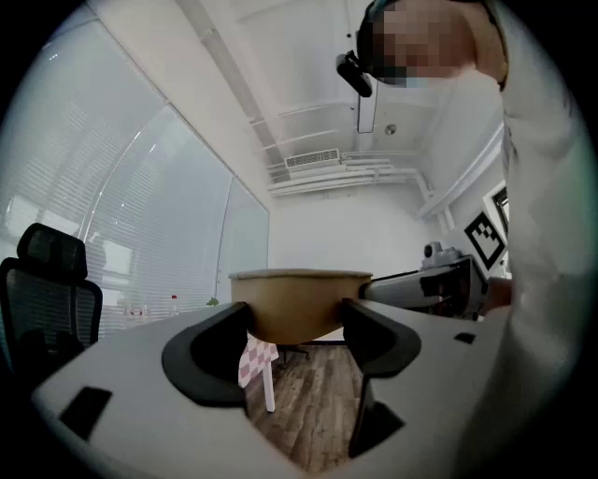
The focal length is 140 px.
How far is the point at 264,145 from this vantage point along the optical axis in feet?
7.615

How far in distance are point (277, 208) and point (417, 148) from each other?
2989 millimetres

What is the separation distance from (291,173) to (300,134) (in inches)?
27.40

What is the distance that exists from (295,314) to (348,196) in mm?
2776

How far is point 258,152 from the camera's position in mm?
2184

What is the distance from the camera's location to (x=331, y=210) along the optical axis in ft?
8.314

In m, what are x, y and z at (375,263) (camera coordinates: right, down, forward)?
(1.249, 0.420, 2.067)

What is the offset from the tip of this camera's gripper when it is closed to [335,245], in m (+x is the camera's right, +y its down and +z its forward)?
(0.643, 0.088, 2.199)

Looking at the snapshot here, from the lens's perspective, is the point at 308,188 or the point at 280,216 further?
the point at 280,216

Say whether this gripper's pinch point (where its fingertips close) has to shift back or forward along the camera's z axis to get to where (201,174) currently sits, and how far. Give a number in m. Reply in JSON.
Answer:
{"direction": "forward", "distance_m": 0.978}

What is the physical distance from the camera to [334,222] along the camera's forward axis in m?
2.446

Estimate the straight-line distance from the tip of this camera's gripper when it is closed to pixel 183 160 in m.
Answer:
1.396

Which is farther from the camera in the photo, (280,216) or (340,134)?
(280,216)

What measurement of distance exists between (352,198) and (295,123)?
164.6cm

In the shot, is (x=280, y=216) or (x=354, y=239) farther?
(x=280, y=216)

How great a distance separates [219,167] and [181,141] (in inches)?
19.60

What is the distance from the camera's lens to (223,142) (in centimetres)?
135.3

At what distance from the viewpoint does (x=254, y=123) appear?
1.864 metres

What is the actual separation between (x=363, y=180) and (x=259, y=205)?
1.786 meters

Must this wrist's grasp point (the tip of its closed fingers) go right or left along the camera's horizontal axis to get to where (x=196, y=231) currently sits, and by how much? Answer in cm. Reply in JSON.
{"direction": "left", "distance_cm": 85.2}

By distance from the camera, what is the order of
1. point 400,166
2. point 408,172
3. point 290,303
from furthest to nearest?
1. point 400,166
2. point 408,172
3. point 290,303

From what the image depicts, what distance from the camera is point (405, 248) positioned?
200.0 centimetres

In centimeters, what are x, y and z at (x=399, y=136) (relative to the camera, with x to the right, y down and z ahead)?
(175.1, -173.0, 178.5)

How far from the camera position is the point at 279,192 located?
98.61 inches

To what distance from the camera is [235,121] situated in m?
1.531

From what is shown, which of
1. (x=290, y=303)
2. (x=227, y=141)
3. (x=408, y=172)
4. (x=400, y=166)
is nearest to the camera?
(x=290, y=303)

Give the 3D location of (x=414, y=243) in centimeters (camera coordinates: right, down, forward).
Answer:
(198.1, 11.1, 197.8)
